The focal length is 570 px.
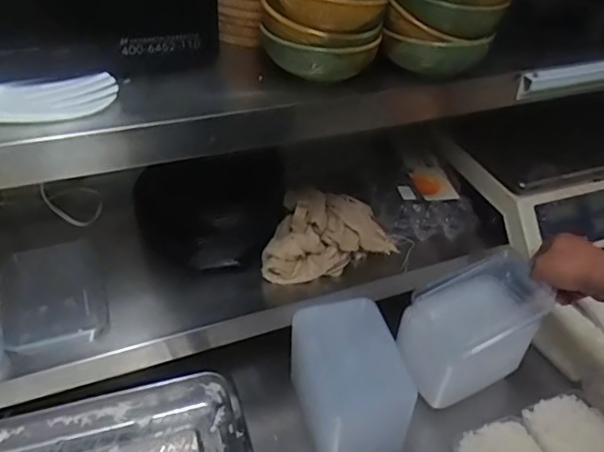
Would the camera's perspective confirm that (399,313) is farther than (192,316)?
No

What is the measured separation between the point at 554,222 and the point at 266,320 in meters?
0.445

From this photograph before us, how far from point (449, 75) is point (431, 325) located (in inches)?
12.84

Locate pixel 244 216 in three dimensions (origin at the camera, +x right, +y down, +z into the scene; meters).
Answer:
(-0.076, -0.013, 0.754)

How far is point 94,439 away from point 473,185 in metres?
0.645

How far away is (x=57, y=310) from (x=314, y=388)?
0.330 metres

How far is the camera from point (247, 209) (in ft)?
2.479

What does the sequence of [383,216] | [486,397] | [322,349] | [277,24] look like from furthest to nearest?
[383,216], [486,397], [322,349], [277,24]

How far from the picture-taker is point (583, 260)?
626 millimetres

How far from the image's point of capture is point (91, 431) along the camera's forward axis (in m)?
0.729

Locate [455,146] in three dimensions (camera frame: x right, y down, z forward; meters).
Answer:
(0.236, -0.123, 0.866)

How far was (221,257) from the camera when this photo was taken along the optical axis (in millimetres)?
749

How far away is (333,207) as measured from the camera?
78.9 cm

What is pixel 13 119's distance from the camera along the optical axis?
51.6 cm

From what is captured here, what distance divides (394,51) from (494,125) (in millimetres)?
294

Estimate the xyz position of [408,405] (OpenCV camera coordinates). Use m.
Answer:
(0.134, 0.224, 0.702)

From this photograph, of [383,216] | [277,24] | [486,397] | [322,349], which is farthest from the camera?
[383,216]

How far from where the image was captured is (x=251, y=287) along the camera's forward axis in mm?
774

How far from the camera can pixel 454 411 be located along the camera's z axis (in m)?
0.788

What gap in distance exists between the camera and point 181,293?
0.862 meters

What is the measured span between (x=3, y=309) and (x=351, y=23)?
0.512m

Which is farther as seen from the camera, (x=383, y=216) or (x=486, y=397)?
(x=383, y=216)
